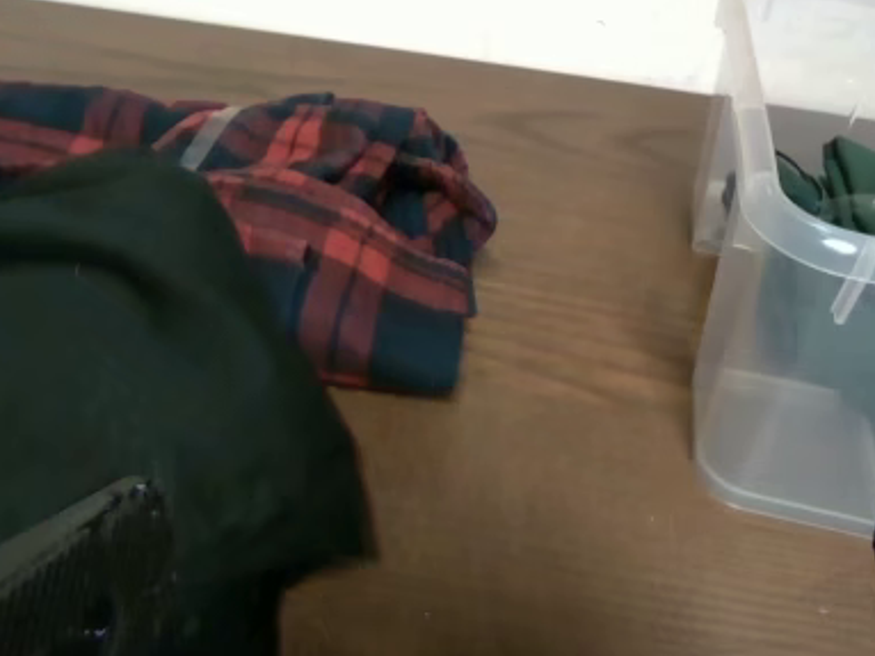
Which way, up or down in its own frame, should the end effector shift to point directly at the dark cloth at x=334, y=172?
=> Down.
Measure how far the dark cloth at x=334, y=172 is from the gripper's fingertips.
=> 26.1cm.
